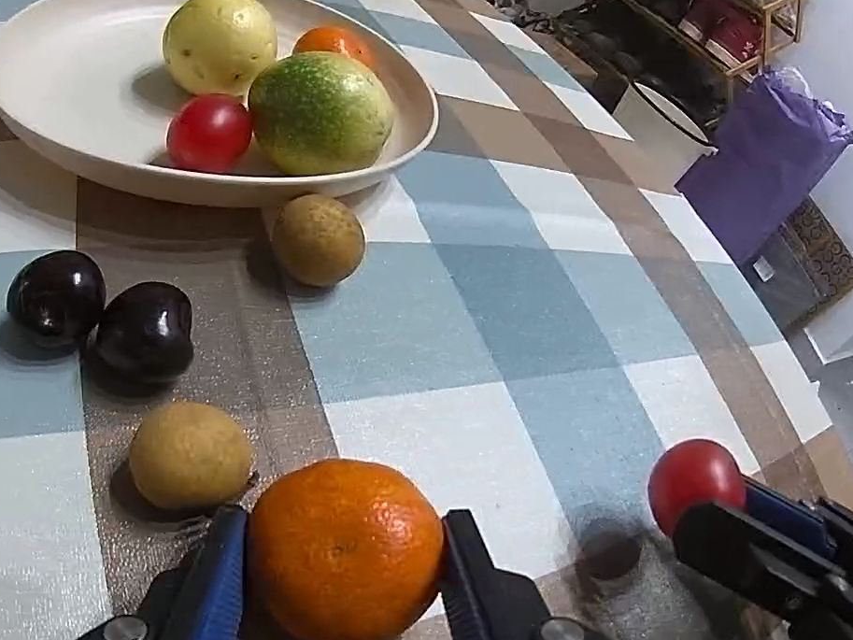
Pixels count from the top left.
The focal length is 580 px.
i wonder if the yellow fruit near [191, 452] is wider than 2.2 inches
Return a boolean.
False
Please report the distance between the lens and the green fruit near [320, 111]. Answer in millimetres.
177 millimetres
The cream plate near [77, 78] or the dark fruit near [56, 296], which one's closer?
The dark fruit
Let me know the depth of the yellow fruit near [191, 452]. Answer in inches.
4.6 inches
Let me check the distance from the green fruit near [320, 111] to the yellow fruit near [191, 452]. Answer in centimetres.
12.2 centimetres
